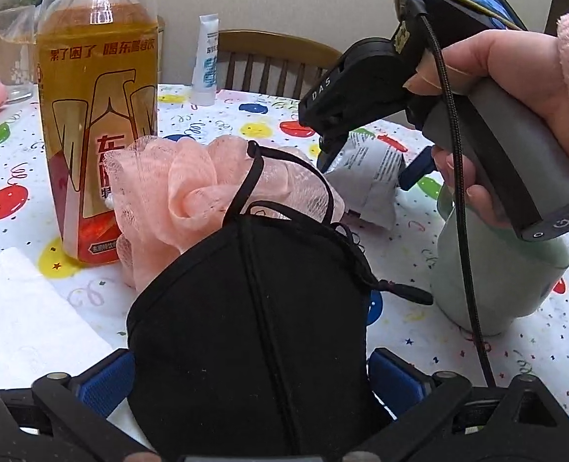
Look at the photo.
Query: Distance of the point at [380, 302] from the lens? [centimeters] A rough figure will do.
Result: It's 23 cm away.
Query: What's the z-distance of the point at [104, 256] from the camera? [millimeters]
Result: 201 mm from the camera.
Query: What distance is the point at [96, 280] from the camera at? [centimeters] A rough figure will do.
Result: 20 cm.
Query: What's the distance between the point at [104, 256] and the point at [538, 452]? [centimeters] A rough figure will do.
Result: Roughly 22 cm in a straight line.
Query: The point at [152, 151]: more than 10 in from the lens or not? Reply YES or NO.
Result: NO.
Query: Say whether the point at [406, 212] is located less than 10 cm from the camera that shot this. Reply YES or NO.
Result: NO.
